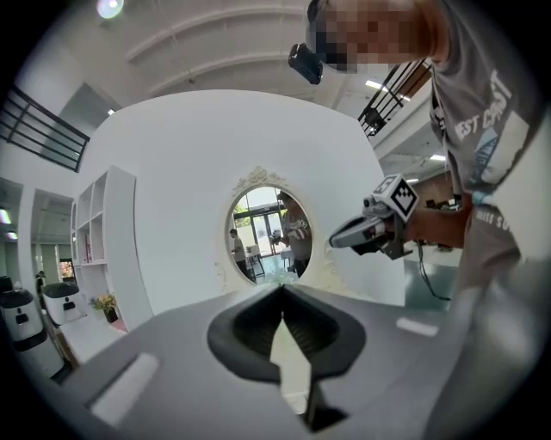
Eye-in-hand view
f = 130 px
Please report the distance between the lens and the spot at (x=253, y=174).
approximately 0.65m

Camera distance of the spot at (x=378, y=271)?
approximately 0.69m

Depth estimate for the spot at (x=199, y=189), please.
approximately 0.67m

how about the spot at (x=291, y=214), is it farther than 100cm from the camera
no

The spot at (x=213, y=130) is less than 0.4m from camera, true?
no

